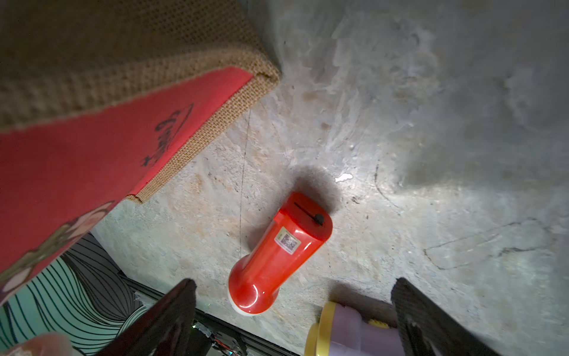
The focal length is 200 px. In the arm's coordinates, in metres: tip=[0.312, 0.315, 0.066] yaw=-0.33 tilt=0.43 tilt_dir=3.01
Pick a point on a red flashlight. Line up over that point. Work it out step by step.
Red flashlight: at (279, 252)
Spot straight below the gripper: (314, 234)
Error right in the image ≈ -0.022 m
Error up in the image ≈ -0.019 m
Image right, in the arm's axes = (cos(yaw), sin(yaw)) = (cos(-0.33), sin(-0.33)) = (0.946, -0.324)
Image up, in the arm's axes = (-sin(yaw), cos(yaw)) = (0.324, 0.946)
Move = error right × image right + error up × image up = -0.022 × (0.946, -0.324) + (-0.019) × (0.324, 0.946) = (-0.027, -0.011) m
Target = tip + move = (0.312, 0.315) + (-0.027, -0.011) = (0.285, 0.304) m
Length of the move = √((-0.027)² + (-0.011)²) = 0.029 m
Lined up already (within 0.02 m)? 0.029 ≥ 0.02, so no
